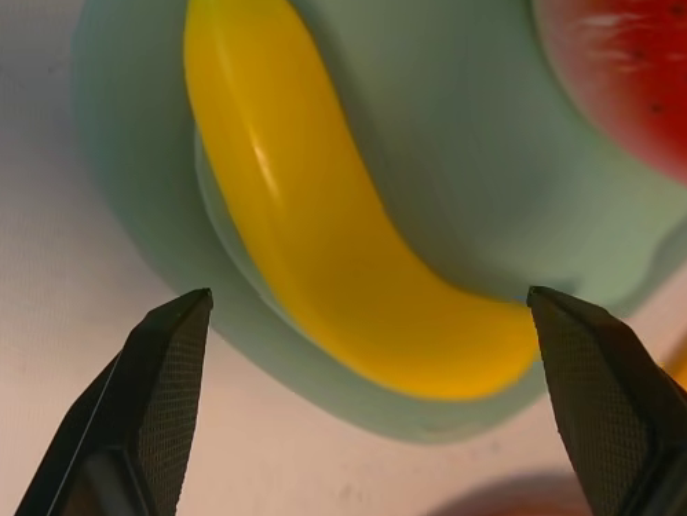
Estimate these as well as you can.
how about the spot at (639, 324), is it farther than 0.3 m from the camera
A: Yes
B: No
B: No
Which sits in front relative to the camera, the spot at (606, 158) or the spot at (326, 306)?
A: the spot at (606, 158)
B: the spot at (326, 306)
B: the spot at (326, 306)
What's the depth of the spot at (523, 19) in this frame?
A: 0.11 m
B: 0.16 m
B: 0.16 m
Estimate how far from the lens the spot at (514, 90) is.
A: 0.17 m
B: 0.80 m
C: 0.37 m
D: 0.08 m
A: 0.17 m
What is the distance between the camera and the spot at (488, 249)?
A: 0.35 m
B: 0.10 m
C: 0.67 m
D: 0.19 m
D: 0.19 m
